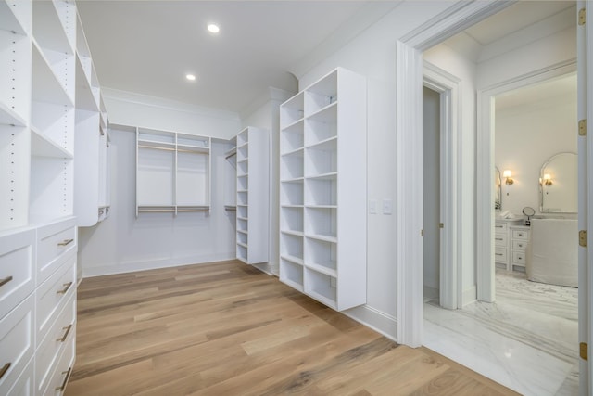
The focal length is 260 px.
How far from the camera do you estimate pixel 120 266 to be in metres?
3.97

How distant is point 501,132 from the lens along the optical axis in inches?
189

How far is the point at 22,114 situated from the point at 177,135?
340 cm

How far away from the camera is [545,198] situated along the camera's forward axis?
425 centimetres

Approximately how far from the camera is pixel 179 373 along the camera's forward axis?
5.41ft

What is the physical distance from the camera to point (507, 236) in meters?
4.24

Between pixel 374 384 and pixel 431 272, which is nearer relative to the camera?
pixel 374 384

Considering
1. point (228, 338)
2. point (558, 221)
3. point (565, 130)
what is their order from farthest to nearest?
point (565, 130), point (558, 221), point (228, 338)

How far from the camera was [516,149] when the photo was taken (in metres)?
4.63

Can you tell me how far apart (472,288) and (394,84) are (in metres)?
2.37

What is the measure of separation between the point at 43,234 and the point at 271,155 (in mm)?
3064

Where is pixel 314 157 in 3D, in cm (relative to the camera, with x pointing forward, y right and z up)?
(263, 19, 42)

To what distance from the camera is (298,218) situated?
316 centimetres

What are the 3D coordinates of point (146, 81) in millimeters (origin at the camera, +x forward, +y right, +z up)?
(3582, -2095, 1634)

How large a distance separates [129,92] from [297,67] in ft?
8.87

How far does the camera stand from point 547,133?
425 centimetres

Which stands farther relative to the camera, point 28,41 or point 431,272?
point 431,272

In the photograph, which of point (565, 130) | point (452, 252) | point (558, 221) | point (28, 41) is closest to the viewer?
point (28, 41)

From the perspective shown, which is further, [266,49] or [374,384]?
[266,49]

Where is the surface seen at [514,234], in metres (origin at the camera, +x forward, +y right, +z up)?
(4.18, 3.57, -0.59)

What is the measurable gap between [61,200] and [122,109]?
3070mm

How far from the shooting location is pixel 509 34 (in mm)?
2670

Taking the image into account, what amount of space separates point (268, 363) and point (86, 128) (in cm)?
271
